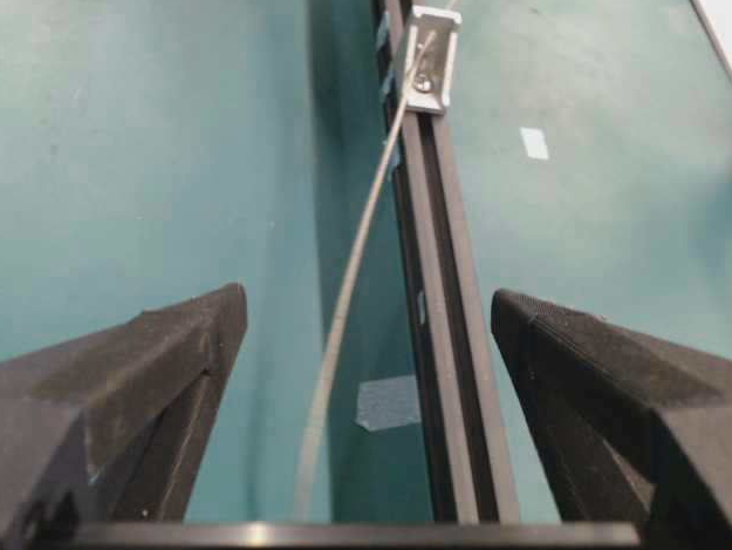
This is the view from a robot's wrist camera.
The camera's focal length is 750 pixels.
the surface at (137, 303) range from camera (centimeters): 25.8
depth order the surface at (533, 76) vs the surface at (305, 127) - farther: surface at (533, 76)
viewer distance to the surface at (123, 375) (centimeters): 10.8
